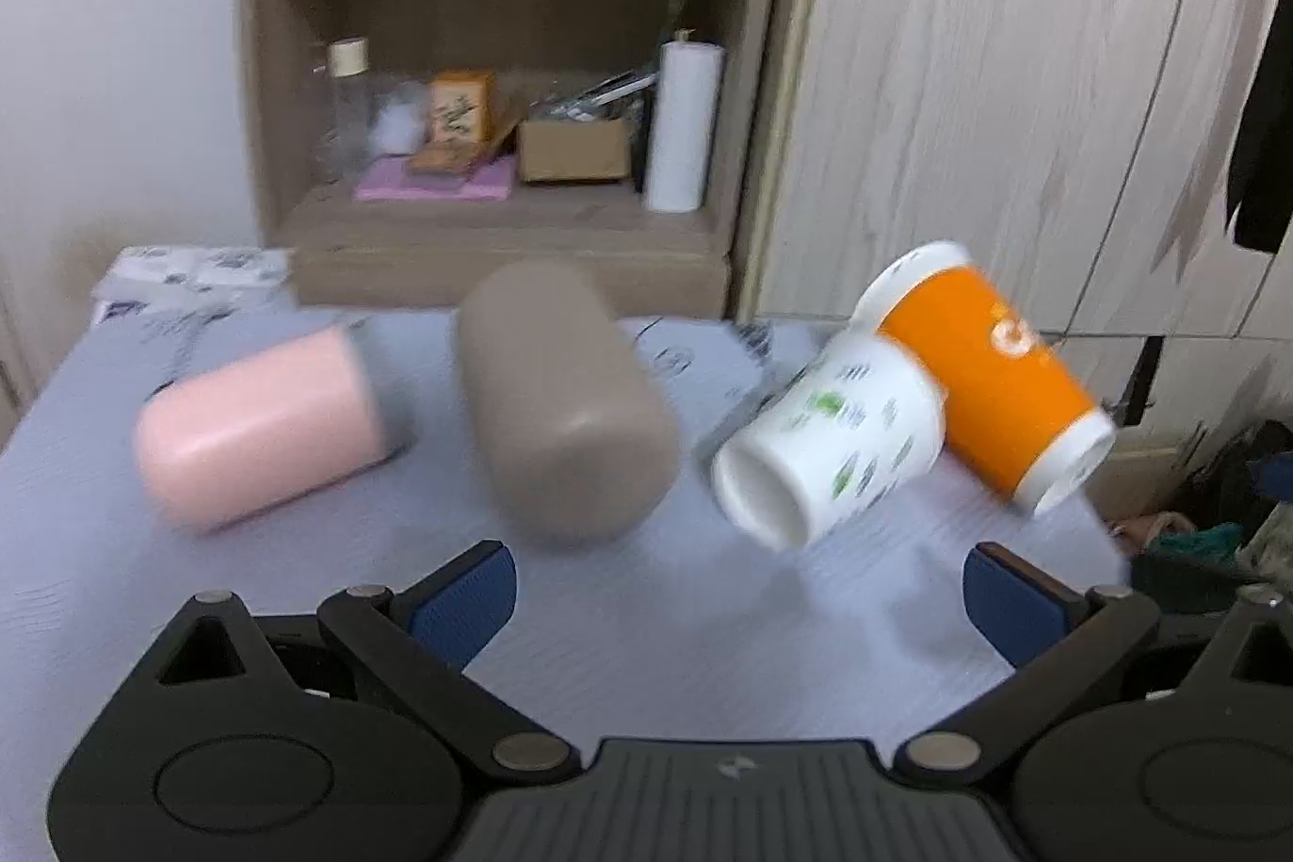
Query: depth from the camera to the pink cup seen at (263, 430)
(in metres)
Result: About 0.224 metres.
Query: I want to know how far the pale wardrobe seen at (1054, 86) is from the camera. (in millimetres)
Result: About 571 millimetres.
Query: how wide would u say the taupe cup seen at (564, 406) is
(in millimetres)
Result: About 72 millimetres.
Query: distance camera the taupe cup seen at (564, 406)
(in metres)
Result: About 0.234 metres.
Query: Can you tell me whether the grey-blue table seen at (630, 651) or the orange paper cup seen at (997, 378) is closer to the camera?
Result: The grey-blue table.
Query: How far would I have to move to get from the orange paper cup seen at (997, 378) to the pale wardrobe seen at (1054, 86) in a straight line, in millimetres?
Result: About 418 millimetres.
